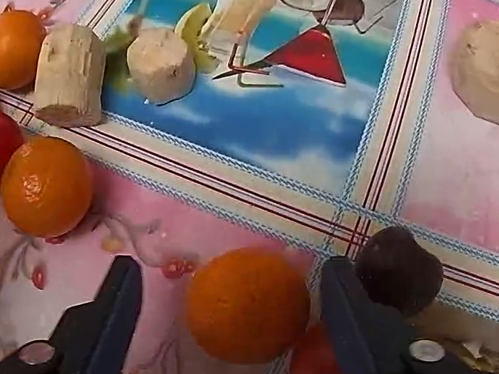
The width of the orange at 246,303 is 3.5 centimetres.
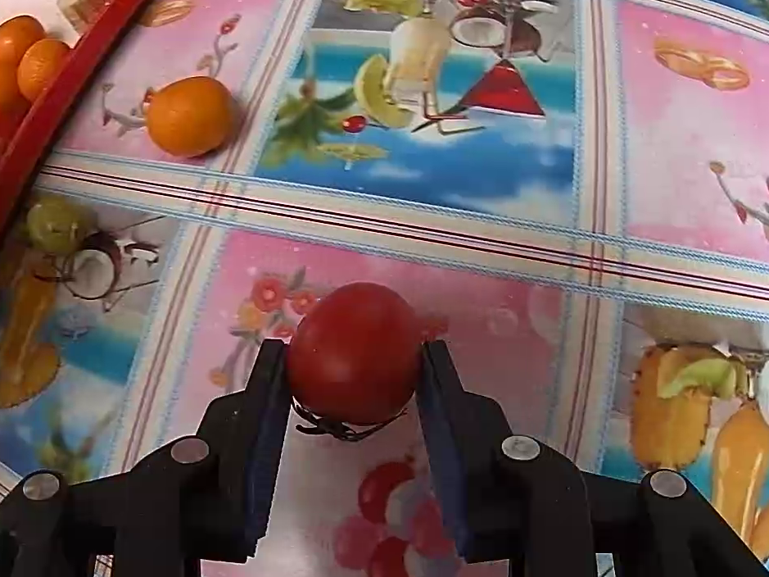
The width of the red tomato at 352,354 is 2.8 centimetres.
